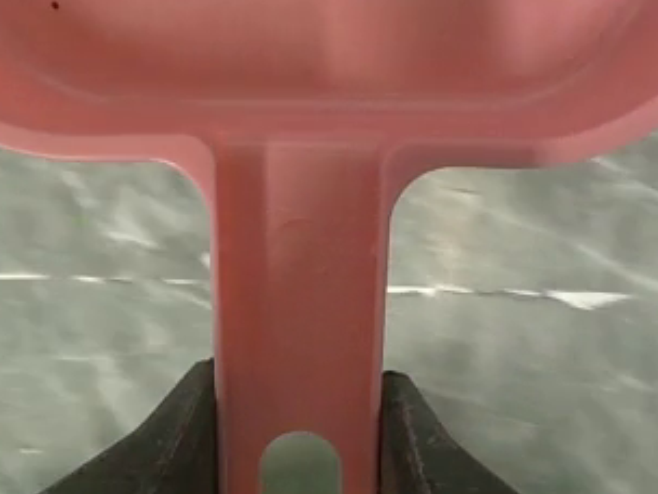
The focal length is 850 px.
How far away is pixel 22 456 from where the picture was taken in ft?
1.259

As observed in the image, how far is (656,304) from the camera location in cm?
28.7

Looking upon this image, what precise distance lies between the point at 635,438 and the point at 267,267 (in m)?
0.220

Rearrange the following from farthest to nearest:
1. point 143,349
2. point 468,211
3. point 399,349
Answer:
1. point 143,349
2. point 399,349
3. point 468,211

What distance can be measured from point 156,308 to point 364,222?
229 mm

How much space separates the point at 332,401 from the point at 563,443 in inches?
7.97

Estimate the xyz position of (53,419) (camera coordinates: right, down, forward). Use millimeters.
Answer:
(-122, 76, 373)

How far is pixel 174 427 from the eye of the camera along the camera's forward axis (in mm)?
111

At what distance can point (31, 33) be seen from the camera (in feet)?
0.495

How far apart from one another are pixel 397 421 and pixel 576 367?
0.200 m

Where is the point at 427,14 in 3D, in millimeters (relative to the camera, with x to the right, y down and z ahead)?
(18, -41, 152)

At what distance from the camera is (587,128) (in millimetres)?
125

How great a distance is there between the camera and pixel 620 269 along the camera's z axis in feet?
0.942

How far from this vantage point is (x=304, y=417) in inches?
5.23

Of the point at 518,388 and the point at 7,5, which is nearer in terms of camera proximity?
the point at 7,5

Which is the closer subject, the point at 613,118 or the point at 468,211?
the point at 613,118

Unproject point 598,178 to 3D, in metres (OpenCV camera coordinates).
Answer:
(0.090, -0.023, 0.282)

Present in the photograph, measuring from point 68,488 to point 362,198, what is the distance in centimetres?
6.0

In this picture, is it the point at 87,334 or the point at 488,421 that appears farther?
the point at 87,334

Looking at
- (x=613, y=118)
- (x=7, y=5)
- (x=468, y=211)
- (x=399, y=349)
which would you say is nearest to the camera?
(x=613, y=118)

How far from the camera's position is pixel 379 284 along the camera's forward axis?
0.130 m

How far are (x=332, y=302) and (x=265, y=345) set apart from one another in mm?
12

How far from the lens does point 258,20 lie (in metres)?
0.152
